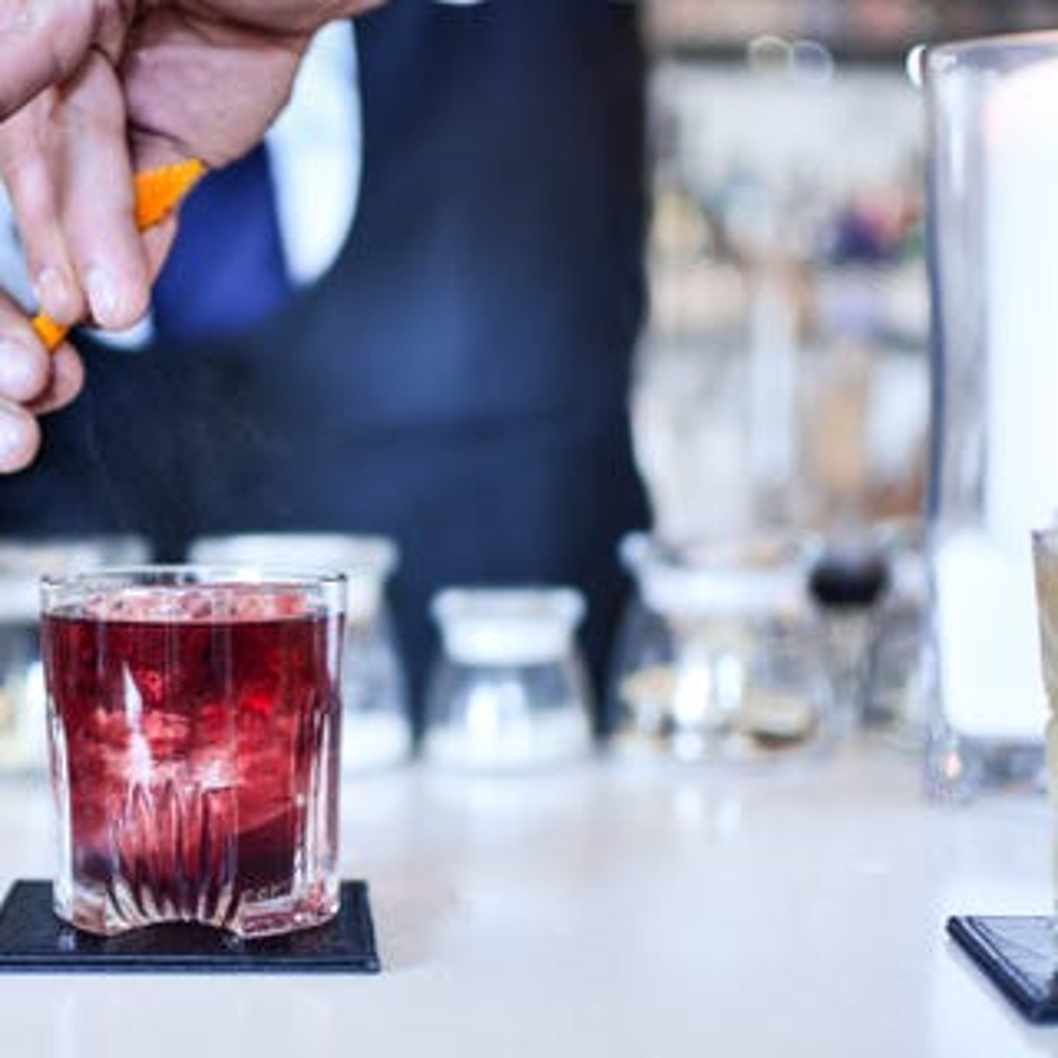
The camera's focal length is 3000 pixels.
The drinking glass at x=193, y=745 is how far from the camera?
77.8 cm.
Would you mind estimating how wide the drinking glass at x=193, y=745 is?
7.5 cm.
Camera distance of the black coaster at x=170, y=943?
77.4 cm.
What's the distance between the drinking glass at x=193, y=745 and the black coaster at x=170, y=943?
5.1 cm.
